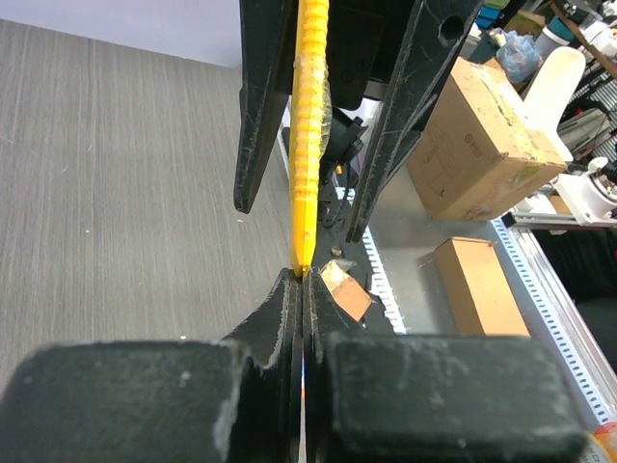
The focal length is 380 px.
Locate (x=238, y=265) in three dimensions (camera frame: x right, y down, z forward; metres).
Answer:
(-0.096, 0.043, 0.511)

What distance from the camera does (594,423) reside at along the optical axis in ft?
2.04

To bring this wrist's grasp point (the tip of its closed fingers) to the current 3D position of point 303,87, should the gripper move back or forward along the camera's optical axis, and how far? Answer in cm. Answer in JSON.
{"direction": "back", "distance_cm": 2.9}

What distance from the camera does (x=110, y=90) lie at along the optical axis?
0.58 metres

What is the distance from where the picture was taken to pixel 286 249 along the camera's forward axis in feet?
1.83

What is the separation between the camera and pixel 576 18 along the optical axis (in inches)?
97.97

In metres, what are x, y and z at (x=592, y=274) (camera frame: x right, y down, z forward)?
(0.731, 0.105, 0.966)

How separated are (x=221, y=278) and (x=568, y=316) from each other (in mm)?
688

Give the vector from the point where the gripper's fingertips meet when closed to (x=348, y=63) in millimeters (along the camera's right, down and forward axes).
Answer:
(21, -96, 23)

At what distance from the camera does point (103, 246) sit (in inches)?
17.72

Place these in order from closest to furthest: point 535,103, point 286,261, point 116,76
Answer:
point 286,261 → point 116,76 → point 535,103

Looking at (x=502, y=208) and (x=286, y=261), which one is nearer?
(x=286, y=261)

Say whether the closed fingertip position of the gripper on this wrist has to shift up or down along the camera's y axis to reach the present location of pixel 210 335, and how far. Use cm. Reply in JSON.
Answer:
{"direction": "down", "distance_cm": 10.2}

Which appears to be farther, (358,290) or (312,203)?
(358,290)

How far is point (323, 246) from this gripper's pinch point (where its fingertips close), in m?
0.44

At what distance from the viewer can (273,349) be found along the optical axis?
0.240 feet

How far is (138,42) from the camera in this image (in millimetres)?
664

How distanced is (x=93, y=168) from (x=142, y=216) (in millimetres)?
95

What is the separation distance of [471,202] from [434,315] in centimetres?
23.2

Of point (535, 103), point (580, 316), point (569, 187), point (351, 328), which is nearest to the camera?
point (351, 328)

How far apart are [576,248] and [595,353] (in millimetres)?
359

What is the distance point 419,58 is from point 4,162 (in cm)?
52.2

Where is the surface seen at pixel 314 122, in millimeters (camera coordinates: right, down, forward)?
(2, -36, 123)

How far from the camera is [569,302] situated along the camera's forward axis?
0.77 metres

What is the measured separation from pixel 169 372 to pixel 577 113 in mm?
4211

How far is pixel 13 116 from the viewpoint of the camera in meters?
0.49
